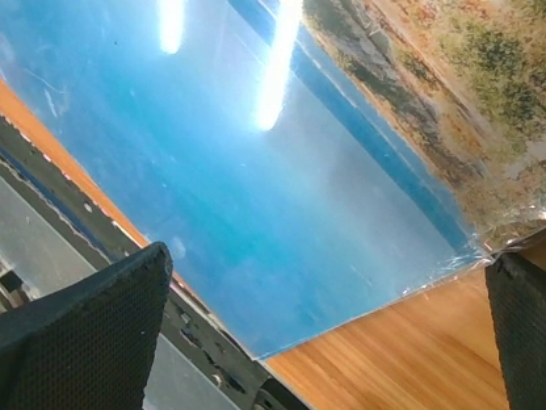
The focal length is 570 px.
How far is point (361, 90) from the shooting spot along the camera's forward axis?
0.457 ft

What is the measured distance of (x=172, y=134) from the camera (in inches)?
9.10

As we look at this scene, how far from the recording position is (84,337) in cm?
10.8

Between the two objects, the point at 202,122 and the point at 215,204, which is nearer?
the point at 202,122

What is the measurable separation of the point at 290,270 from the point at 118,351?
119 mm

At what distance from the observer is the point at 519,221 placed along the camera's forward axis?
0.129 metres

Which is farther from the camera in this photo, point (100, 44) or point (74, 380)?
point (100, 44)

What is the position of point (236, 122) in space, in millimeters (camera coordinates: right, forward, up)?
(-11, 191, 28)

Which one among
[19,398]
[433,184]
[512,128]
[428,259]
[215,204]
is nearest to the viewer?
[19,398]

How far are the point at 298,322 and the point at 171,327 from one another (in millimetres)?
192

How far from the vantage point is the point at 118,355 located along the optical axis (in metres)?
0.123

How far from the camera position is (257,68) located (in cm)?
16.4

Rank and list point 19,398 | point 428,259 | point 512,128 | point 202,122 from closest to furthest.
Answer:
point 19,398
point 512,128
point 428,259
point 202,122

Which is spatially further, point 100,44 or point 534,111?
point 100,44

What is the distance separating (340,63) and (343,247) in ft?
0.247

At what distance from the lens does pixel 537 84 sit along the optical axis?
0.338 ft

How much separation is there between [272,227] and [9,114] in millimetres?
255

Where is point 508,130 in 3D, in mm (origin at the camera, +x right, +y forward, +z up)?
(50, 115, 16)

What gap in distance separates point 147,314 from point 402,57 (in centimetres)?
8.4

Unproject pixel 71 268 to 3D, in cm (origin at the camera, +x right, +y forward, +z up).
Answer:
(-18.6, 56.3, -5.9)

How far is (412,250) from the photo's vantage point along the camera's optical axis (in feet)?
0.547

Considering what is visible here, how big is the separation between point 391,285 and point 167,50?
10.9 cm

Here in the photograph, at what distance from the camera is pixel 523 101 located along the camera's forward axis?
10.8 cm
